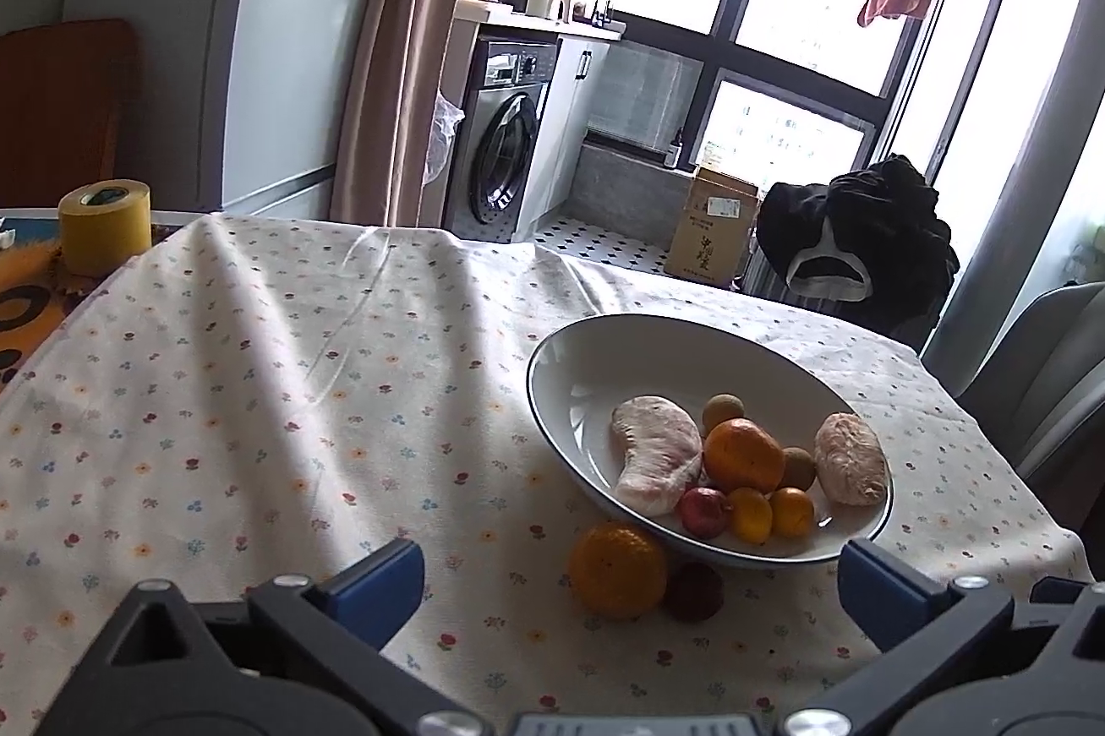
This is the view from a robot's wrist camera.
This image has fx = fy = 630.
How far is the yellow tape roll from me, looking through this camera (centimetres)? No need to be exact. I'd estimate 33 cm.
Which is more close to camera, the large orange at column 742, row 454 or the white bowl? the large orange
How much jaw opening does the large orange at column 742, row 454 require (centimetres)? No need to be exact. Looks like 4 cm.
